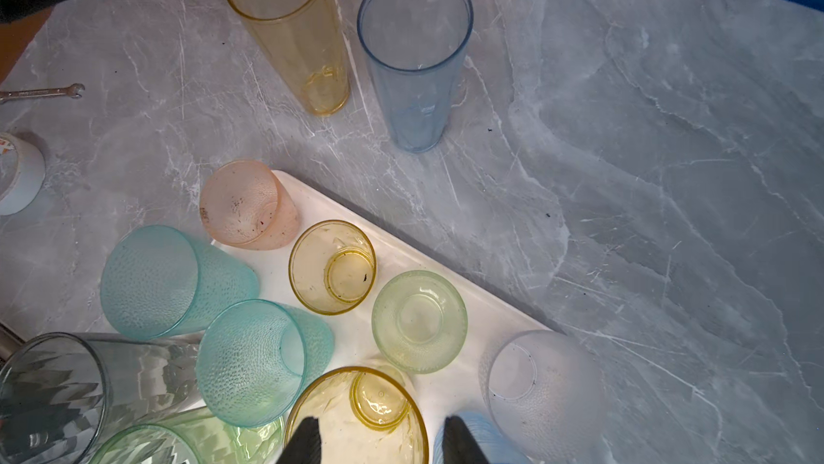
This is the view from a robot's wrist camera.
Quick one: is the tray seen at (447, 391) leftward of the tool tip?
no
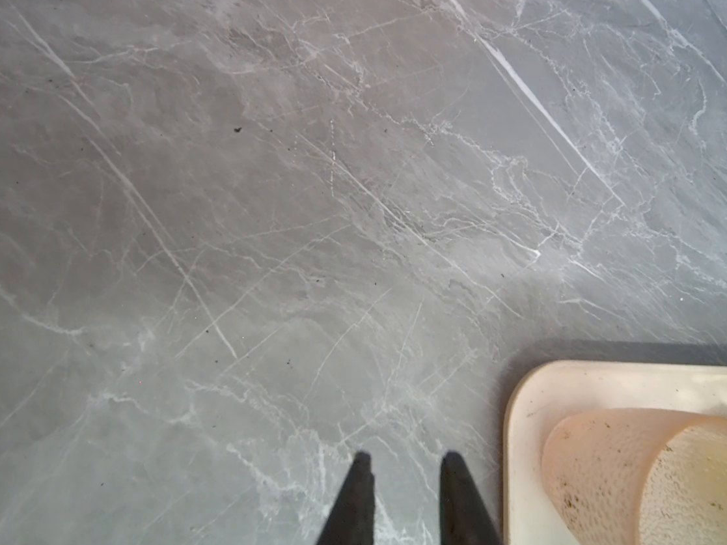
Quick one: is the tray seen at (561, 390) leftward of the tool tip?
no
